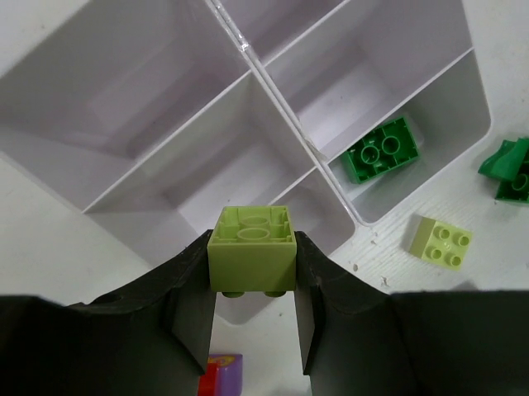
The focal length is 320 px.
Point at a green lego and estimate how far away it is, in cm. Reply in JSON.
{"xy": [252, 241], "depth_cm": 11.9}
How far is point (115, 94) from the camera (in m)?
0.16
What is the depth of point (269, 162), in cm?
24.4
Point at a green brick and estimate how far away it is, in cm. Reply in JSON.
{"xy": [388, 148], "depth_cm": 22.9}
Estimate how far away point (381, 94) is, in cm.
24.2
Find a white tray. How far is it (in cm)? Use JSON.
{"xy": [159, 113], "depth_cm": 22.7}
